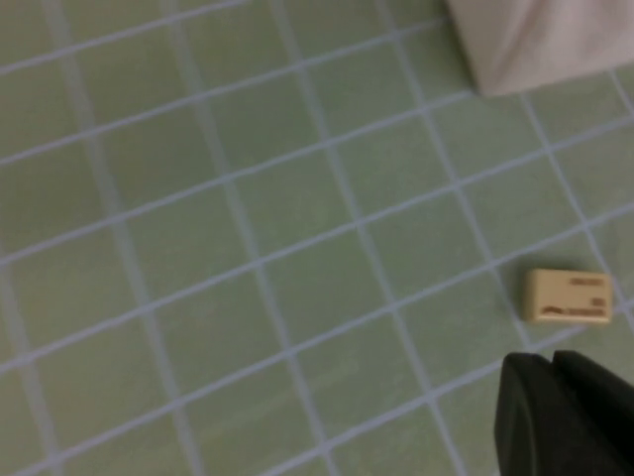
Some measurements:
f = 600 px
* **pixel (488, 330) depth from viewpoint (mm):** 264
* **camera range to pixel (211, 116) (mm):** 276
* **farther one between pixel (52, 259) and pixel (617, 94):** pixel (617, 94)
